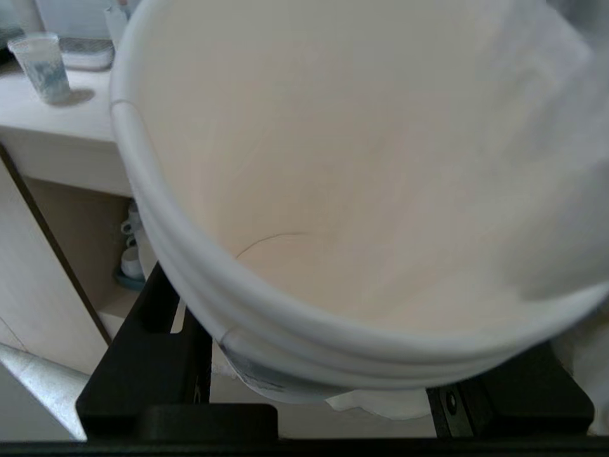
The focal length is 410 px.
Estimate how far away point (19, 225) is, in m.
0.81
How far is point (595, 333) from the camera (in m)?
0.65
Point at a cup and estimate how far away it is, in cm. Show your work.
Location: (33, 48)
Edge pixels: (31, 33), (47, 102)
Span in the image = √((47 - 31)² + (102 - 33)²) = 71 px
Actual span ≈ 11.2 cm
Depth = focal length · actual span / span in the image = 410 · 11.2 / 71 = 64.7 cm
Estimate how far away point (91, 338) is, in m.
1.07
